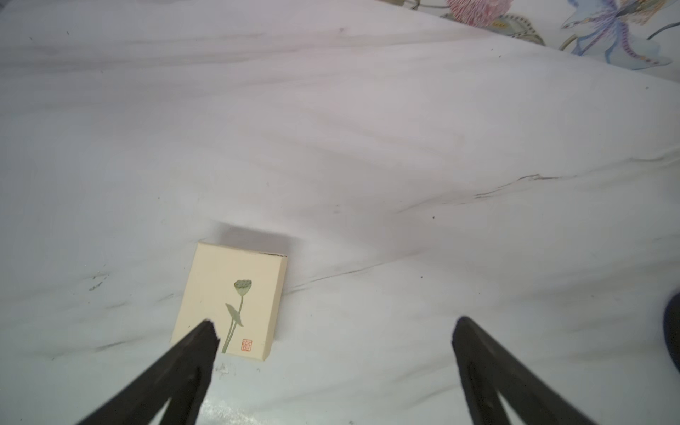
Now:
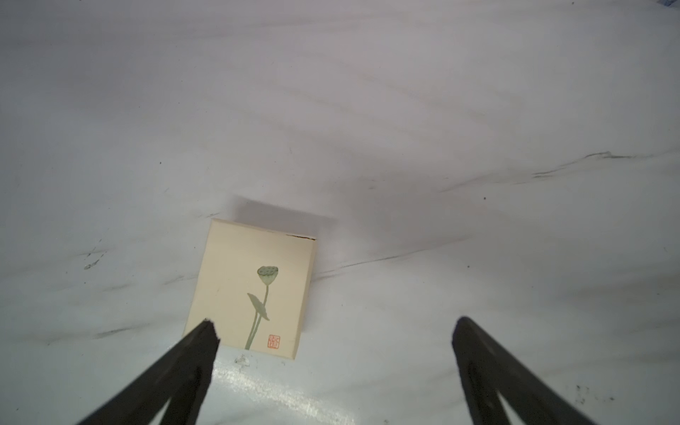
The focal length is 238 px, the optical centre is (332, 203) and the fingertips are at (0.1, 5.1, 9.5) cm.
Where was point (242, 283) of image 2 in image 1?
[221, 295]
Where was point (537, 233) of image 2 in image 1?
[480, 246]
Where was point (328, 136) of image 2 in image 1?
[300, 171]
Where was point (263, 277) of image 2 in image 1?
[239, 289]
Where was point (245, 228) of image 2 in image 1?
[225, 249]
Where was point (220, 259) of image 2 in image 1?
[203, 275]
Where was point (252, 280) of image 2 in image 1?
[230, 292]
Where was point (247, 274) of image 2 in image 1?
[225, 287]
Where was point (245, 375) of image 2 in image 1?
[225, 381]
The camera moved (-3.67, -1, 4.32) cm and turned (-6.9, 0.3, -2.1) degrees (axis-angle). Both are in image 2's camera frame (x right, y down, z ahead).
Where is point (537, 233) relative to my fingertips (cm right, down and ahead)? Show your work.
Same point in image 1: (480, 246)
Lens distortion: small
Corrected for the turn = (480, 246) rotated by (6.9, -0.3, 2.1) degrees = (475, 222)
Parallax in x = 475 - 537 = -62 px
Pixels from centre = 475 - 332 = 143 px
Depth = (focal length * move right - pixels from centre * move ahead) / parallax = (238 * (-3.67) - 143 * 4.32) / (-62) = (-873.46 - 617.76) / (-62) = -1491.22 / (-62) = 24.1 cm
Right of the camera ~ 20.9 cm
Down from the camera ~ 2.9 cm
From the fingertips = (right, down, depth) - fingertips = (20.9, 2.9, 24.1) - (0.1, 5.1, 9.5) = (20.8, -2.2, 14.6) cm
Would the fingertips close on that exact spot? no
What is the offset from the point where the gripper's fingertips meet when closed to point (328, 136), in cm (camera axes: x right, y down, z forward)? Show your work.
Same point in image 1: (300, 171)
Lens distortion: small
Corrected for the turn = (300, 171) rotated by (6.9, -0.3, 2.1) degrees = (300, 140)
Parallax in x = 300 - 328 = -28 px
Pixels from centre = 300 - 332 = -32 px
Depth = (focal length * move right - pixels from centre * move ahead) / parallax = (238 * (-3.67) - (-32) * 4.32) / (-28) = (-873.46 - (-138.24)) / (-28) = -735.22 / (-28) = 26.3 cm
Right of the camera ~ -0.4 cm
Down from the camera ~ -6.9 cm
From the fingertips = (right, down, depth) - fingertips = (-0.4, -6.9, 26.3) - (0.1, 5.1, 9.5) = (-0.5, -12.0, 16.8) cm
Would the fingertips close on that exact spot? no
